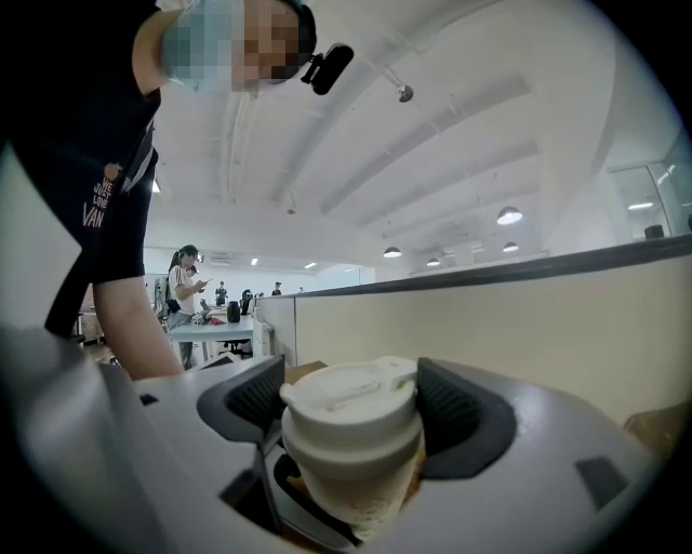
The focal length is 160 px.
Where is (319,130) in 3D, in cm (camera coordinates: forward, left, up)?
(211.8, 49.2, 243.9)

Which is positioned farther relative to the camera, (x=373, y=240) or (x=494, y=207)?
(x=373, y=240)

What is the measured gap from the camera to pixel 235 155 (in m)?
2.13

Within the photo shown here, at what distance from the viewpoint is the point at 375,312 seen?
1.247ft

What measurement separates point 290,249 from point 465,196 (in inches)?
192.26

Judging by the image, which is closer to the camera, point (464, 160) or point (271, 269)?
point (464, 160)

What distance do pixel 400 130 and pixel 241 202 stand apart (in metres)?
3.98

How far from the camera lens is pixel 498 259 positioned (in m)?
4.20

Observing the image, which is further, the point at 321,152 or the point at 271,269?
the point at 271,269

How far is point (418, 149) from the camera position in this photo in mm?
2475

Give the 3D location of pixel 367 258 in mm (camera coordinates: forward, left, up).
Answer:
(5611, -618, 703)

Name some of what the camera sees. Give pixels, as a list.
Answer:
- lid (348,399)

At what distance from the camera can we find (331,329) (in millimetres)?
537

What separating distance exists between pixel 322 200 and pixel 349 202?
758 millimetres

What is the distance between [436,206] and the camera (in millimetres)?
3994

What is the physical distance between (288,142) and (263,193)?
1651 millimetres

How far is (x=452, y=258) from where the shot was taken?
16.686 ft

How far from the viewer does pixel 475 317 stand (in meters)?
0.21
